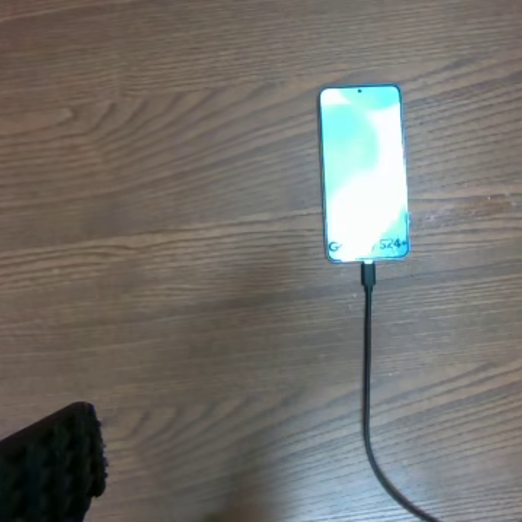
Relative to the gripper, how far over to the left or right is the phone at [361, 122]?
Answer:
2.9 centimetres right
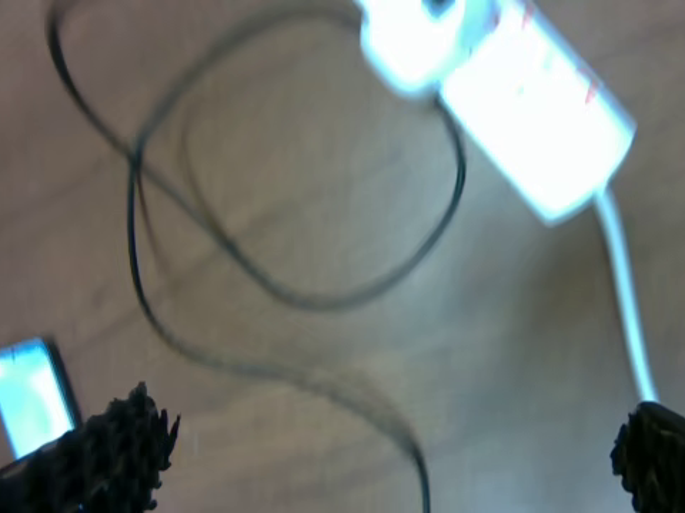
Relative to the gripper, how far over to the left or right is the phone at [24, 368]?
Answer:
31.8 centimetres left
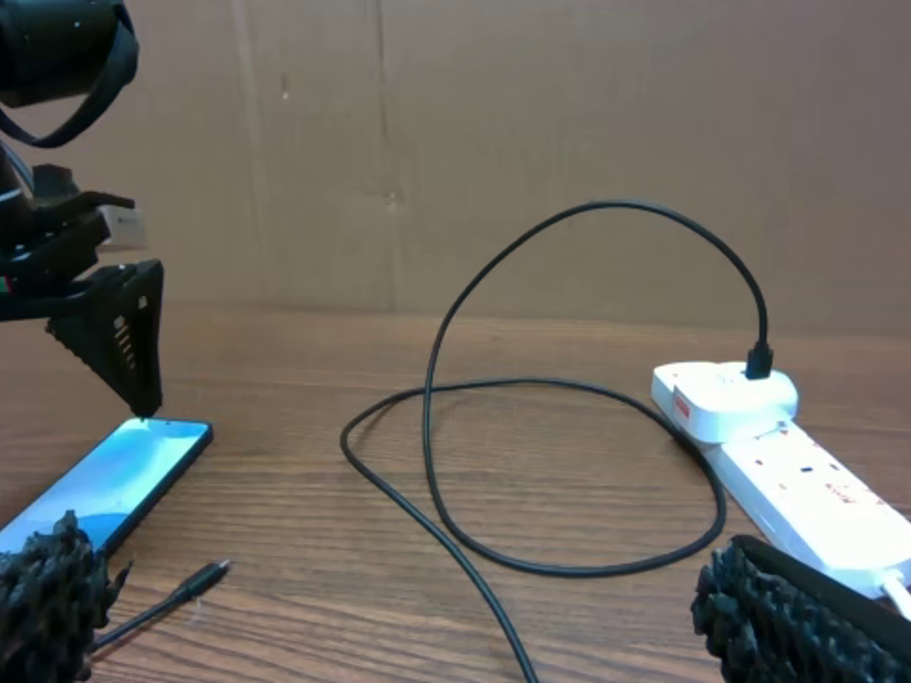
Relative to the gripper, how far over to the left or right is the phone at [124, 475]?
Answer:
19.7 centimetres left
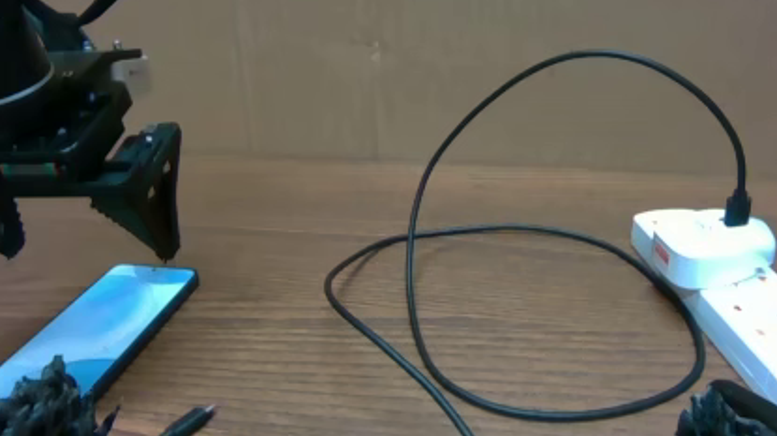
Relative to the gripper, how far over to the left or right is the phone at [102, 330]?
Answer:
20.0 centimetres left
